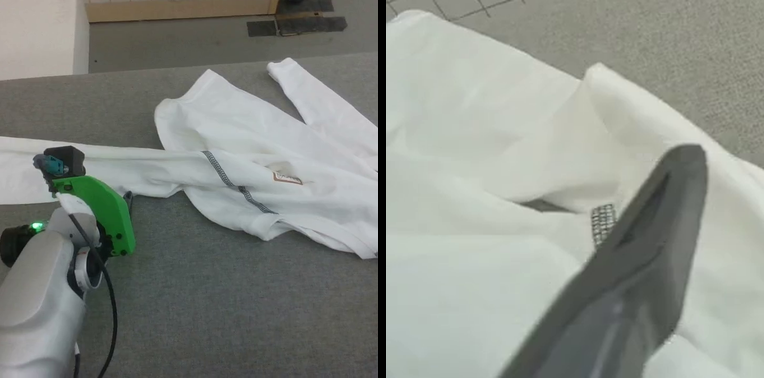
camera depth of the surface at [527, 371] (centimetres):
7.5
the surface at [732, 128] observed depth (centimetres):
23.5
camera range to the surface at [646, 273] (centimetres):
8.4
viewer distance to the surface at [587, 377] (centimetres):
7.4
